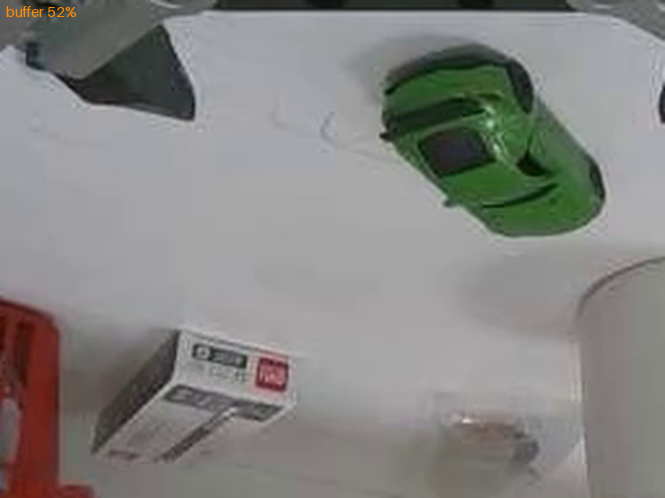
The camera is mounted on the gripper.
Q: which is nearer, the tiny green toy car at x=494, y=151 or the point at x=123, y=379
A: The tiny green toy car at x=494, y=151.
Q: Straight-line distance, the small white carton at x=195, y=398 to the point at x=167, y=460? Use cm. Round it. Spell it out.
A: Eleven centimetres.
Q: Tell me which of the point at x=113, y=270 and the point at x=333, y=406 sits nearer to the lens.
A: The point at x=113, y=270.
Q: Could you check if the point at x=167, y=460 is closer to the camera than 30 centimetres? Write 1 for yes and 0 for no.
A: 0
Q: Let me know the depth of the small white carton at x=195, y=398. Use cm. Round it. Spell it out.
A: Forty-six centimetres.
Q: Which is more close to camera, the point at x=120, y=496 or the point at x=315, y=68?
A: The point at x=315, y=68.
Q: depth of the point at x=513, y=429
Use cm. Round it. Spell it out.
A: Fifty centimetres.
